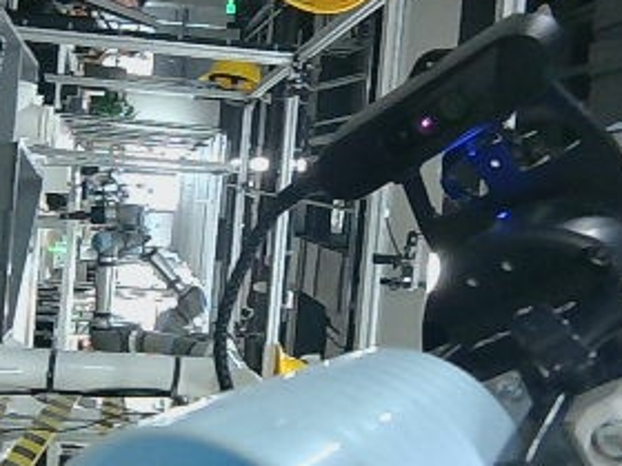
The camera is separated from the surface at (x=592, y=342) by 25 cm.
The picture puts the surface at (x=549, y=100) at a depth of 31 cm.
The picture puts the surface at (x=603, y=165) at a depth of 32 cm.
